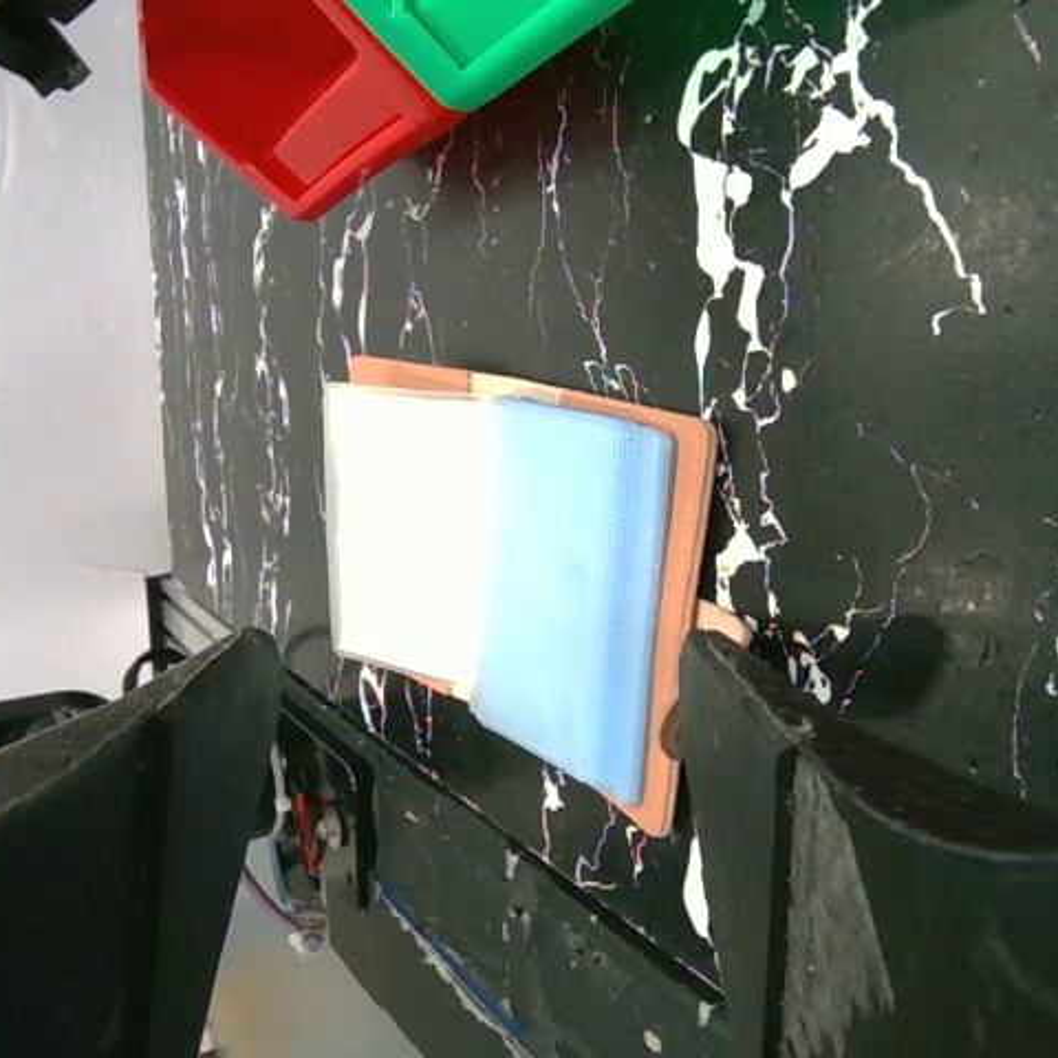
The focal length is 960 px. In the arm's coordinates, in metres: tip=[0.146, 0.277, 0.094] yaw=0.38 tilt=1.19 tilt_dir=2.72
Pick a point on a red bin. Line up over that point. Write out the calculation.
Red bin: at (276, 76)
Where the gripper would land: (830, 597)
Gap right in the picture ≈ -0.210 m
Gap up in the picture ≈ 0.149 m
Picture right, in the arm's axes = (cos(yaw), sin(yaw)) = (cos(0.38), sin(0.38)) = (0.929, 0.371)
Picture up, in the arm's axes = (-sin(yaw), cos(yaw)) = (-0.371, 0.929)
Move = gap right * picture right + gap up * picture up = -0.210 * (0.929, 0.371) + 0.149 * (-0.371, 0.929) = (-0.250, 0.061) m
New position = tip + move = (0.146, 0.277) + (-0.250, 0.061) = (-0.104, 0.338) m
Length of the move = sqrt((-0.250)^2 + 0.061^2) = 0.257 m
Lined up before the move (within 0.02 m)? 0.257 >= 0.02, so no
